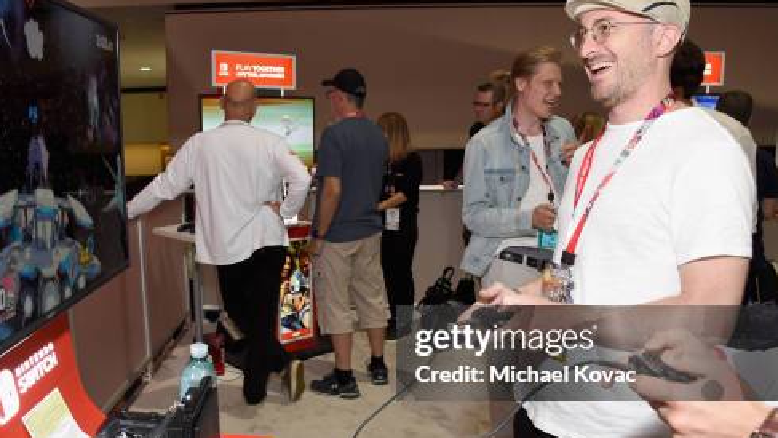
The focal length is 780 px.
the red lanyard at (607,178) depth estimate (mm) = 1453
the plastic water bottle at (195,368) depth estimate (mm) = 1957
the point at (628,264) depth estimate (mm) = 1408
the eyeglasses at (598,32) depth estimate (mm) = 1435
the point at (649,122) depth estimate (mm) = 1413
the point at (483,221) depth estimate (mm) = 2357
